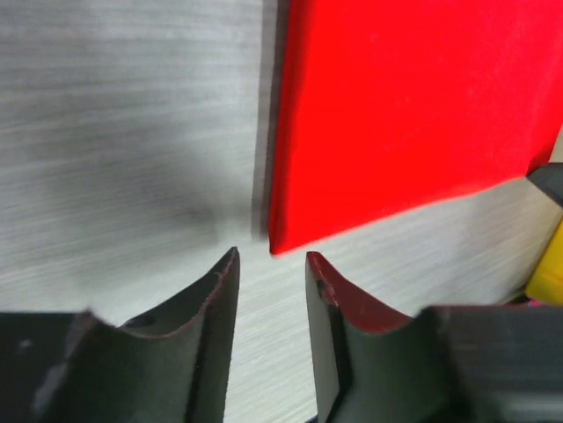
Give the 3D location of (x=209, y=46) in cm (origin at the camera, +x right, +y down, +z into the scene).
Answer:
(-2.5, -5.7, 11.7)

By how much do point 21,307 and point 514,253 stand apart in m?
0.461

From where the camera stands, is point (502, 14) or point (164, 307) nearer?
point (164, 307)

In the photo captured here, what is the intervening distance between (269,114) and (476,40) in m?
0.128

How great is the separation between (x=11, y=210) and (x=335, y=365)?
107mm

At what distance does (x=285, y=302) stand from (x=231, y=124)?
0.114 metres

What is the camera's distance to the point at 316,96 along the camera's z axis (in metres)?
0.145

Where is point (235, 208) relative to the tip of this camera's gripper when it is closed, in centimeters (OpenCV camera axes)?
(-1.7, -2.0, 0.4)

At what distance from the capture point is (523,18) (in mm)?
196

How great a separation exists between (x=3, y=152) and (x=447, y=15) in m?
0.189

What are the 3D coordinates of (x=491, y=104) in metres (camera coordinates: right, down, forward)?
(0.135, -0.070, 0.220)

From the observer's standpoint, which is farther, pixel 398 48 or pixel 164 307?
pixel 398 48

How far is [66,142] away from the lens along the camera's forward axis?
10.6 cm

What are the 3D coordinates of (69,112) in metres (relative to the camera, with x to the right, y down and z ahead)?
(-0.064, -0.031, 0.103)

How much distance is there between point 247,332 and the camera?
198mm

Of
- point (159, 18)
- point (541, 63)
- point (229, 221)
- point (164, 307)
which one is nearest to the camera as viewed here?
point (164, 307)

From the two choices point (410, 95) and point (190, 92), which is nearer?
point (190, 92)

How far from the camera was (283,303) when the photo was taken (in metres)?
0.204

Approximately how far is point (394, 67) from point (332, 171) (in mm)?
56

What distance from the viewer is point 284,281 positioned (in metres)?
0.195

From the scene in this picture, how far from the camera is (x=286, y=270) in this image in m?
0.192

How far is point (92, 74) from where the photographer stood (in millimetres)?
102

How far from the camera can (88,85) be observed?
0.103 m

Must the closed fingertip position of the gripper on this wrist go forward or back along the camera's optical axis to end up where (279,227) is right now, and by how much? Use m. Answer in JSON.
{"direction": "forward", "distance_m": 0.020}

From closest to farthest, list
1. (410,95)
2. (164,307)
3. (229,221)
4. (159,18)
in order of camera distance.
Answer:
(164,307)
(159,18)
(229,221)
(410,95)

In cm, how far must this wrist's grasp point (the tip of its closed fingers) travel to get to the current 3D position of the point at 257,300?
5.1

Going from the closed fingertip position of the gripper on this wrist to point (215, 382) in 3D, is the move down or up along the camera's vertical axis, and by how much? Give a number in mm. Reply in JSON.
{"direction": "down", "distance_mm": 28}
